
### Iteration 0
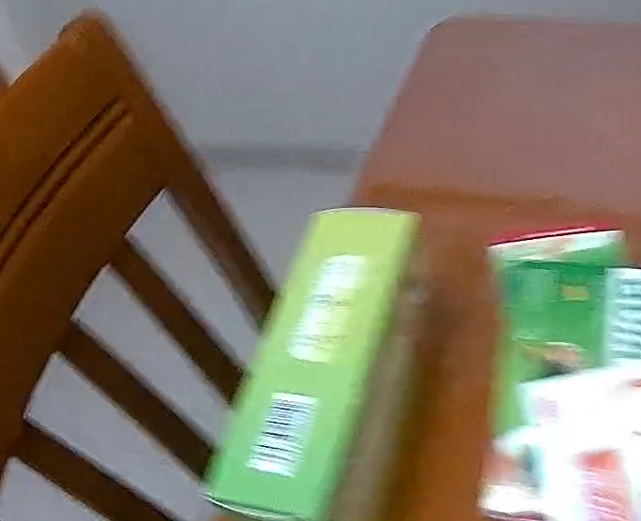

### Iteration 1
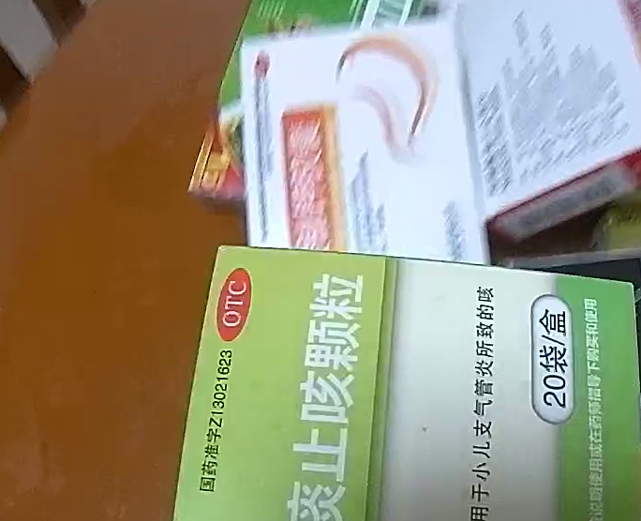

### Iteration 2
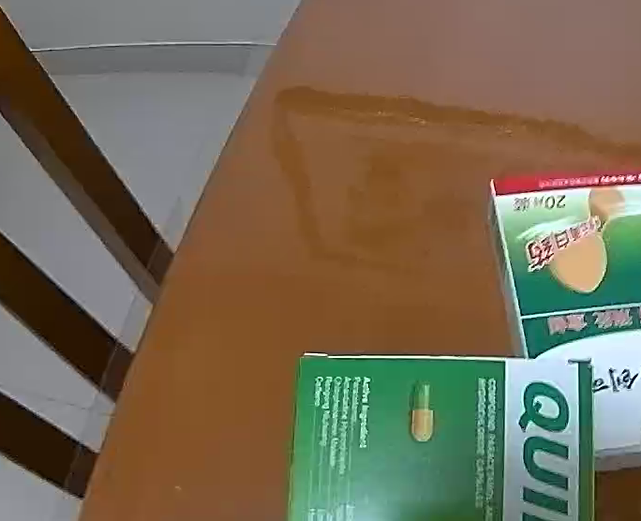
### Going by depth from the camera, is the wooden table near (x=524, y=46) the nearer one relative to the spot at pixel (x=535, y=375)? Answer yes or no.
no

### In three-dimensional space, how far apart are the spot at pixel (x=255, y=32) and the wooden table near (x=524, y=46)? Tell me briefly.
approx 120.6 cm

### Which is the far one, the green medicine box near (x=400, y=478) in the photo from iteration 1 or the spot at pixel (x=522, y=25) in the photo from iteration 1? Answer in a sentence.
The spot at pixel (x=522, y=25) in the photo from iteration 1 is deeper.

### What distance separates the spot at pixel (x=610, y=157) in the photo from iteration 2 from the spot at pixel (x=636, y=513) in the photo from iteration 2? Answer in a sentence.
They're about 13.4 cm apart.

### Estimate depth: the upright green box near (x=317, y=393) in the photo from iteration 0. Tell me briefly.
Maybe 26.4 cm.

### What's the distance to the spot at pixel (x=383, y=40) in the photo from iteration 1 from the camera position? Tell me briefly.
25.5 cm or so.

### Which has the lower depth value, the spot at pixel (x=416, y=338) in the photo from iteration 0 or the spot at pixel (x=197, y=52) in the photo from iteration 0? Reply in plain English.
The spot at pixel (x=416, y=338) in the photo from iteration 0, by the look of it.

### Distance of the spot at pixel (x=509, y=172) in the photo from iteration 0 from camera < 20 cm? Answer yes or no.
no

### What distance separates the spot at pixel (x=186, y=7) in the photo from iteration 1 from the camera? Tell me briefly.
Roughly 37.0 cm from the viewpoint.

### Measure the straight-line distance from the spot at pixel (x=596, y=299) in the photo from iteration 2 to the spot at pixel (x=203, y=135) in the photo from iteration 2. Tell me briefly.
Roughly 126.2 cm.

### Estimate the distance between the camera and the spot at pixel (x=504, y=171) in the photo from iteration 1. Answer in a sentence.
I'd say 23.6 cm.

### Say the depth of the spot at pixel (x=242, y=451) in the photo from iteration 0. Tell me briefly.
Roughly 25.5 cm from the viewpoint.

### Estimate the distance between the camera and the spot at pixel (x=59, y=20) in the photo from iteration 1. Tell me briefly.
57.7 cm.

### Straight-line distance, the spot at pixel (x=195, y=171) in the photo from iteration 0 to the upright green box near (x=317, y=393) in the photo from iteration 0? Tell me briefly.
Looks like 37.5 cm.

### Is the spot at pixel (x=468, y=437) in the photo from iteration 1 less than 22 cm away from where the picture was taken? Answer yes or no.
yes

